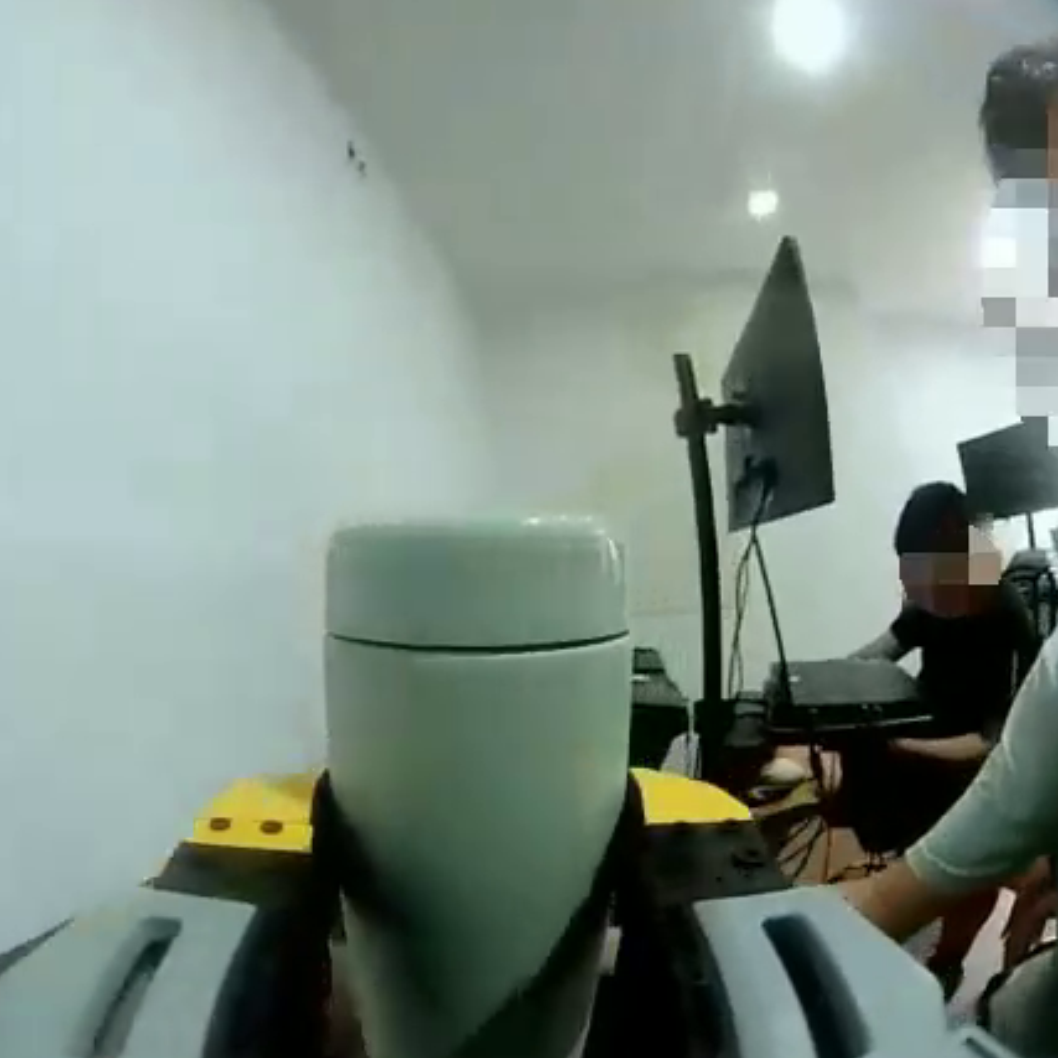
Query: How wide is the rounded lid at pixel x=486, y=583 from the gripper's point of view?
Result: 1.8 centimeters
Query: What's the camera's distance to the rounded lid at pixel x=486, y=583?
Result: 7.4 centimeters
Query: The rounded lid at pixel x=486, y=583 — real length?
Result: 4.8 centimeters
